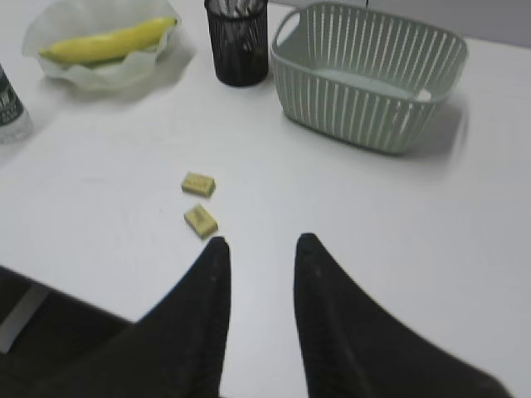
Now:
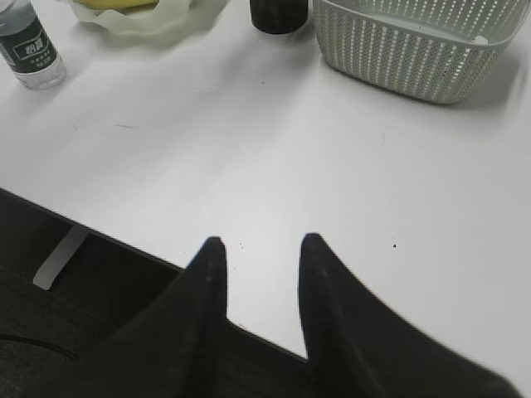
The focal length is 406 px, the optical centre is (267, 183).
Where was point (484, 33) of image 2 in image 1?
[428, 86]
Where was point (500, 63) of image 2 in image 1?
[444, 114]
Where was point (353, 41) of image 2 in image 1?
[309, 97]
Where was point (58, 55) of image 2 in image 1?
[25, 110]
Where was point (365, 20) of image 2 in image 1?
[318, 78]
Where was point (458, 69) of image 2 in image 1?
[404, 122]
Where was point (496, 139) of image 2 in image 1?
[443, 185]
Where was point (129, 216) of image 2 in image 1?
[93, 270]
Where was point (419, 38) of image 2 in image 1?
[367, 95]
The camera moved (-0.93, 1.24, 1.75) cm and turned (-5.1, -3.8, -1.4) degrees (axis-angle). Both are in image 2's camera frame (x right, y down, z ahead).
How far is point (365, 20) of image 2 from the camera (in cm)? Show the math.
In image 1: (318, 78)
Lens distortion: small
With the camera's turn undone = (318, 78) rotated by (5.1, 3.8, 1.4) degrees = (351, 39)
Parallax in y = 39 − 20 = 19 px
Pixels from centre = 39 − 183 = -144 px
Depth = (focal length × move down − pixels from centre × move ahead) ÷ parallax = (406 × 1.24 − (-144) × 1.75) ÷ 19 = (503.44 − (-252)) ÷ 19 = 755.44 ÷ 19 = 39.8 cm
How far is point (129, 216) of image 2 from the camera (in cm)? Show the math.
In image 1: (93, 270)
Lens distortion: small
With the camera's turn undone = (93, 270) rotated by (5.1, 3.8, 1.4) degrees = (125, 227)
Parallax in y = 227 − 216 = 11 px
Pixels from centre = 227 − 183 = 44 px
Depth = (focal length × move down − pixels from centre × move ahead) ÷ parallax = (406 × 1.24 − 44 × 1.75) ÷ 11 = (503.44 − 77) ÷ 11 = 426.44 ÷ 11 = 38.8 cm
